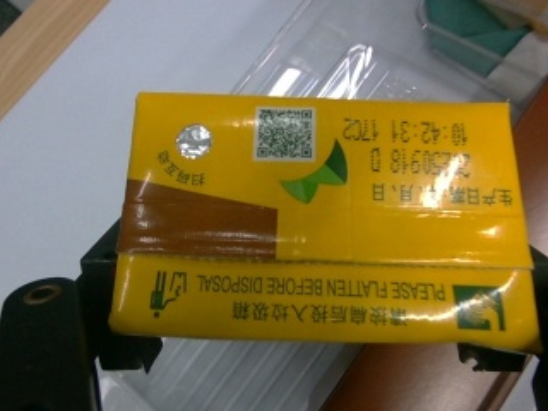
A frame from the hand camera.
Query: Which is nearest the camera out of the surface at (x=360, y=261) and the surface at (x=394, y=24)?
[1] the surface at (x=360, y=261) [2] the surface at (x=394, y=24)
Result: 1
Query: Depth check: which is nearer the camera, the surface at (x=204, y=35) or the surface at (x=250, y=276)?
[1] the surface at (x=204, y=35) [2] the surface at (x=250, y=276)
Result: 2
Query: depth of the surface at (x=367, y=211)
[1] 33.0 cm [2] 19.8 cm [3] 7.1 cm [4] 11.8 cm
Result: 3
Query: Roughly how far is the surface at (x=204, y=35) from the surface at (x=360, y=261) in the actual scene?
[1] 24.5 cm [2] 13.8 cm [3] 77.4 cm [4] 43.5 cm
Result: 1
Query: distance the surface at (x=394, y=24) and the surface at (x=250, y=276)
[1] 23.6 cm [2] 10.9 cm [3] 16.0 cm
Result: 1
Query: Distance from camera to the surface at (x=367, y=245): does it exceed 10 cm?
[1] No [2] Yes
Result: 1
